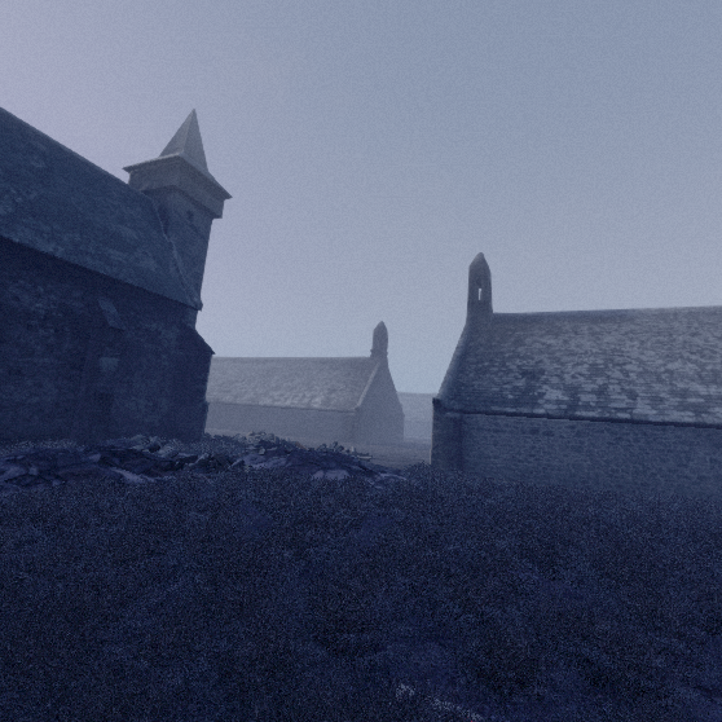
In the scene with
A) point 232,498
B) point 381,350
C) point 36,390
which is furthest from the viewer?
point 381,350

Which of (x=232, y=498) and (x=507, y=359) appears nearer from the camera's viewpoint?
(x=232, y=498)

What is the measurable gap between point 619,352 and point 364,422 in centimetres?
2384

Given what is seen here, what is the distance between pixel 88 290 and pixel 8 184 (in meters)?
4.49

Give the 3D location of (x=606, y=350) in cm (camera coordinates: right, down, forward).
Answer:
(1190, -58, 2055)

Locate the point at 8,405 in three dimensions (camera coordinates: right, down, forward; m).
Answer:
(-11.81, 1.48, 13.56)

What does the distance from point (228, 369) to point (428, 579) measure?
50830mm

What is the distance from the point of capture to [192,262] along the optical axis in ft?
77.4

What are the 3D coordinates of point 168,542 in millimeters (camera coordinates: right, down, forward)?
(-2264, 2124, 4896)

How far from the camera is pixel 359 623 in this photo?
357 cm

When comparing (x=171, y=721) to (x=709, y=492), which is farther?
(x=709, y=492)

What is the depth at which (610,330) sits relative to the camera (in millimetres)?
21882

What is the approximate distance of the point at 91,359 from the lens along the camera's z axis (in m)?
15.7

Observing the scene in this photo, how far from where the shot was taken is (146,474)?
10423 millimetres

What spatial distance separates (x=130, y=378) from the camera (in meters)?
17.6

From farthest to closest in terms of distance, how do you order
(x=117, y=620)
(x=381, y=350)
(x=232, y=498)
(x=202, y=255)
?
(x=381, y=350) > (x=202, y=255) > (x=232, y=498) > (x=117, y=620)

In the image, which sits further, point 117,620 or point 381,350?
point 381,350

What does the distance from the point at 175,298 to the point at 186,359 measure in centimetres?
299

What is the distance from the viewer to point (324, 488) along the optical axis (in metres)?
9.85

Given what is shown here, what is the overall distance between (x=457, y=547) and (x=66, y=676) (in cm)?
481

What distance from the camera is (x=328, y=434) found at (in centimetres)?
3983

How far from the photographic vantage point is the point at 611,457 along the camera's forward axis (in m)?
16.9

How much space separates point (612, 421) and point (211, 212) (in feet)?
77.6
